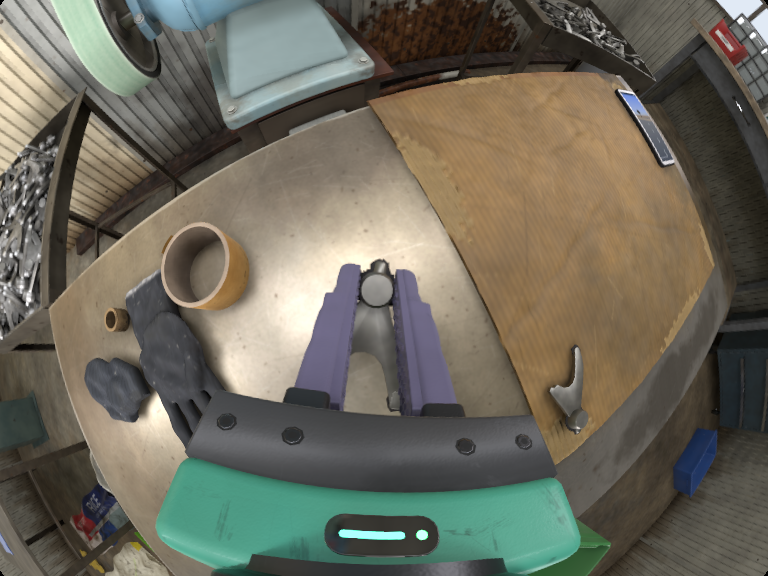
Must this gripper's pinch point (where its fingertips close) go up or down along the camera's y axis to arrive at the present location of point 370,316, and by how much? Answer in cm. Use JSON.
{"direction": "down", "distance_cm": 2.1}

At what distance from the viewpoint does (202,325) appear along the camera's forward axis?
22.3 centimetres

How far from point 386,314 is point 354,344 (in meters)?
0.025

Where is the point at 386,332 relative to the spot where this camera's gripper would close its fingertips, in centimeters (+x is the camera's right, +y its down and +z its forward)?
(0.6, 3.0, -0.8)

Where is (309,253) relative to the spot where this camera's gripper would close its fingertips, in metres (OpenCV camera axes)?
(-0.060, -0.025, 0.071)

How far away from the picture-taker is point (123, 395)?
181 mm

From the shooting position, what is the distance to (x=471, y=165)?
257 millimetres

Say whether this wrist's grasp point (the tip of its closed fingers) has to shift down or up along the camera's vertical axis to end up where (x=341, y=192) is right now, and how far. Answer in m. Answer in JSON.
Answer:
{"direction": "up", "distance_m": 0.082}

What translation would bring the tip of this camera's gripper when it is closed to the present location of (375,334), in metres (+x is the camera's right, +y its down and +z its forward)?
(-0.001, 0.031, -0.009)

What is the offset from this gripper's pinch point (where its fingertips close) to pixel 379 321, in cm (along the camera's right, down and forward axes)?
(0.2, 2.4, -0.8)

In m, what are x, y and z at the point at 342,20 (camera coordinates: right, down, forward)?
(-0.094, -0.606, 0.446)

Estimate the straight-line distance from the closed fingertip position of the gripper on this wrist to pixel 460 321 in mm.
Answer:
108

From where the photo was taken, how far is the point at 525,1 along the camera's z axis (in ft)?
1.240

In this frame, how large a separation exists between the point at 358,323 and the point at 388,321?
0.055 feet

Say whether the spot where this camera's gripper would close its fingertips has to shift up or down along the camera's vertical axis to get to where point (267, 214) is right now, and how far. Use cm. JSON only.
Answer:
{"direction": "up", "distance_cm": 6.2}

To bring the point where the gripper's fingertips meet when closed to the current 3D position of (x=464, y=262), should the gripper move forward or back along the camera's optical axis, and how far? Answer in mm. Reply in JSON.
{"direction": "forward", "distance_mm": 75}

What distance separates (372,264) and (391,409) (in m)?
0.087

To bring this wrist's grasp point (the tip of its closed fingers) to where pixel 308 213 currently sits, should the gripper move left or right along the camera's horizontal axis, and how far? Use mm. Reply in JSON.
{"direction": "left", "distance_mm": 63}

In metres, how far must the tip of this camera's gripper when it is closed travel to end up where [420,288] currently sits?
0.083

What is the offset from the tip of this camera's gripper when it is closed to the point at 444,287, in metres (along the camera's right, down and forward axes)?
(0.057, 0.005, 0.077)
